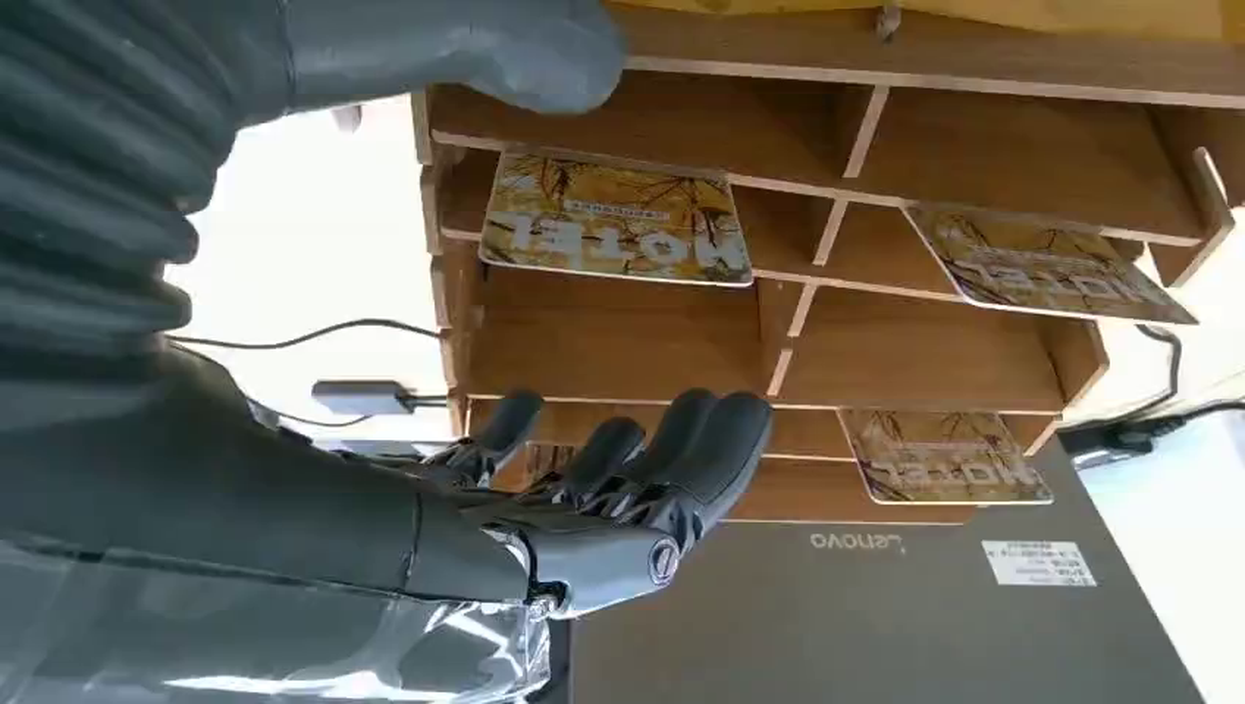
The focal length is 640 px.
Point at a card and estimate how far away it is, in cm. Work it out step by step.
Location: (585, 219)
Endpoints: (489, 206), (742, 233)
Size in pixels = √((742 − 489)² + (233 − 206)²) = 254 px
Actual size ≈ 5.2 cm
Distance from the camera = focal length × actual size ÷ size in pixels = 640 × 5.2 ÷ 254 = 13.1 cm
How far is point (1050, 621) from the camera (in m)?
0.356
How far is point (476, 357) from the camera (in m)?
0.201
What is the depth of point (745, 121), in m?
0.151
